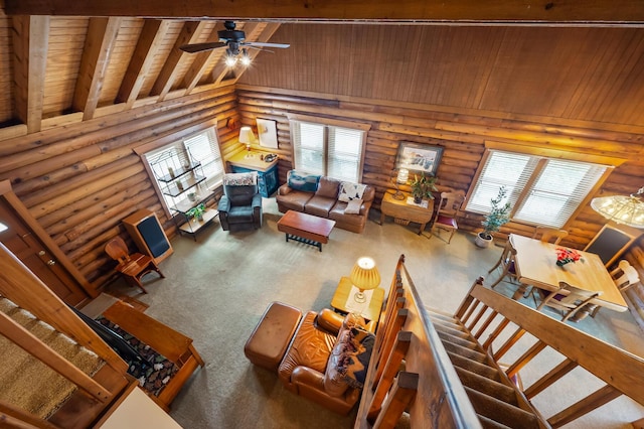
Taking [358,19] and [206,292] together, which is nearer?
[358,19]

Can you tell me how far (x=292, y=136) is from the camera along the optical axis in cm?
599

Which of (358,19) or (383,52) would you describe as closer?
(358,19)

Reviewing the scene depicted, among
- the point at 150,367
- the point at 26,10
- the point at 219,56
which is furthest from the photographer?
the point at 219,56

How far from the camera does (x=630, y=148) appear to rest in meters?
3.78

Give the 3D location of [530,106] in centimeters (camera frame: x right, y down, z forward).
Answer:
(333, -173, 395)

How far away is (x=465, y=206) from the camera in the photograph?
5.26 m

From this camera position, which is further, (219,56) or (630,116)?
(219,56)

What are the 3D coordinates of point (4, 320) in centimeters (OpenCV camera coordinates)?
(-135, 45, 105)

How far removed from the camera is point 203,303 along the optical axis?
3.95 m

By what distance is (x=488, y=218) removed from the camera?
4809 mm

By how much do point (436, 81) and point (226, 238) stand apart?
498cm

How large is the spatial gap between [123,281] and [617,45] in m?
8.19

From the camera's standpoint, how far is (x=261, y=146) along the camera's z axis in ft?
21.6

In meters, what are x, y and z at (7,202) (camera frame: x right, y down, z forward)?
(-3.71, -0.14, 2.92)

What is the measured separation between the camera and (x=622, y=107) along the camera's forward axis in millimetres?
3570

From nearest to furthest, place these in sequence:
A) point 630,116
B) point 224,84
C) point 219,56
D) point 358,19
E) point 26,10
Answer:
point 358,19, point 26,10, point 630,116, point 219,56, point 224,84

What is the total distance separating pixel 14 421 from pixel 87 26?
357 cm

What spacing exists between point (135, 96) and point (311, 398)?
481cm

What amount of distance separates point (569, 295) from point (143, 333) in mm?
5516

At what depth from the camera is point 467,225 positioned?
18.1ft

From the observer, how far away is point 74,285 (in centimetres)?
378

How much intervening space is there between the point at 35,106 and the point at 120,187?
156cm
